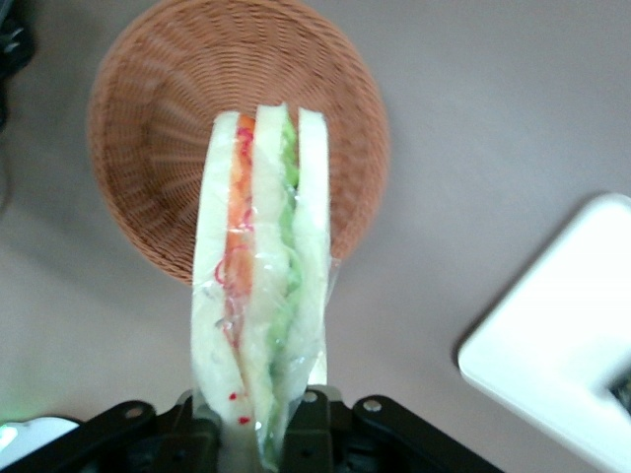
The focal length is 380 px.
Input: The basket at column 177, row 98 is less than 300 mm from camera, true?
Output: no
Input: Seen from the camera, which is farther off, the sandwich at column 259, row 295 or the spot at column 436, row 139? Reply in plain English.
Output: Of the sandwich at column 259, row 295 and the spot at column 436, row 139, the one farther from the camera is the spot at column 436, row 139.
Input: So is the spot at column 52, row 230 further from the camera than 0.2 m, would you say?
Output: yes
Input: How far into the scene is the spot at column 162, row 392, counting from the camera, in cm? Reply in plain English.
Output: The spot at column 162, row 392 sits 52.2 cm from the camera.
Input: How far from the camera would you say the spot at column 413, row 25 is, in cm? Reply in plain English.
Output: From where the picture was taken, the spot at column 413, row 25 is about 37.7 cm away.
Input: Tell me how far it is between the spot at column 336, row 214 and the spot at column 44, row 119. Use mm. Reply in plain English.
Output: As the crow flies, the spot at column 336, row 214 to the spot at column 44, row 119 is 347 mm.
